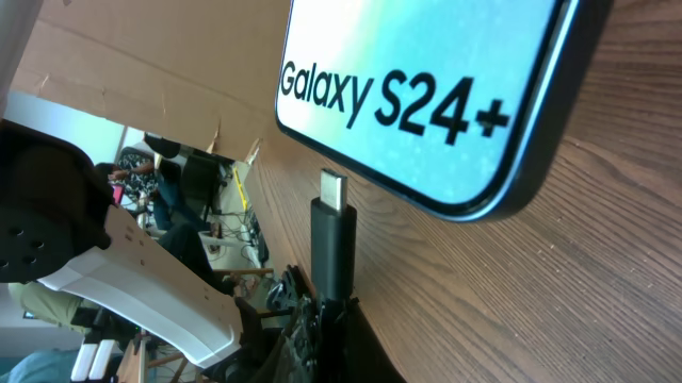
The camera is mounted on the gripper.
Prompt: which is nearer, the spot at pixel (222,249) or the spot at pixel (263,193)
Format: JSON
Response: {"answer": "spot at pixel (263,193)"}

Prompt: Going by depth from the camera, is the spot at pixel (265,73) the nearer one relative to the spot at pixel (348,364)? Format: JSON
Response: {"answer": false}

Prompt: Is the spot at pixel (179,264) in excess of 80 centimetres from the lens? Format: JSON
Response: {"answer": false}

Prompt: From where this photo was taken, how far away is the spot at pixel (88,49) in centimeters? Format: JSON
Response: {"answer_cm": 64.1}

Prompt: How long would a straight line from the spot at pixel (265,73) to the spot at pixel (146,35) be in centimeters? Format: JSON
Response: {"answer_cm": 25.1}

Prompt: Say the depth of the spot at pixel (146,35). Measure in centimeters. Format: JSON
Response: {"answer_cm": 66.9}

